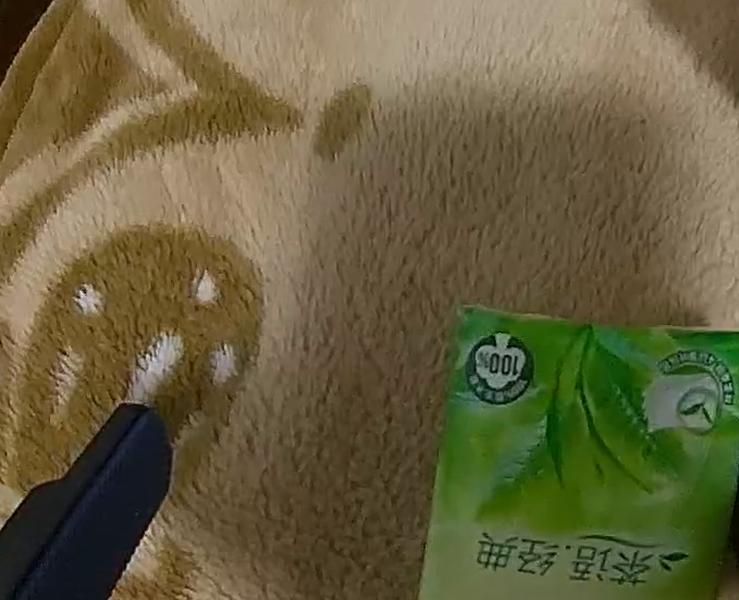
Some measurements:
The point at (187, 563) lies at roughly 15.4 centimeters from the camera.
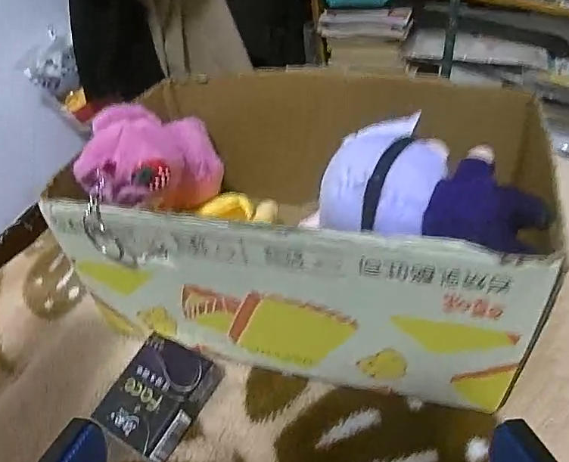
The point at (163, 137) lies at roughly 23.7 centimeters from the camera.
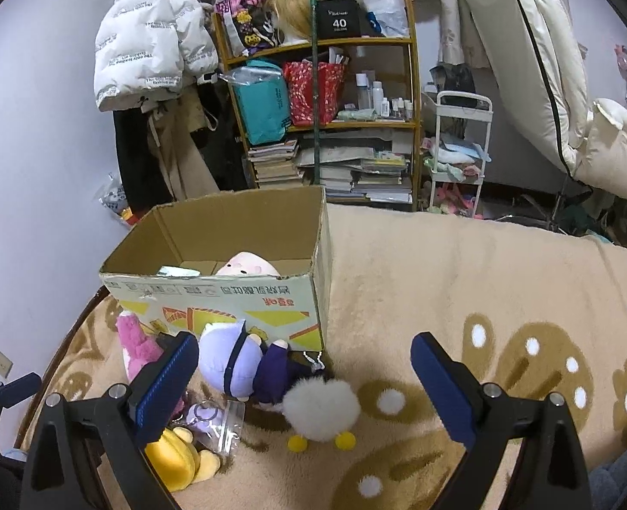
The point at (387, 176) lies at roughly 102.6 centimeters from the camera.
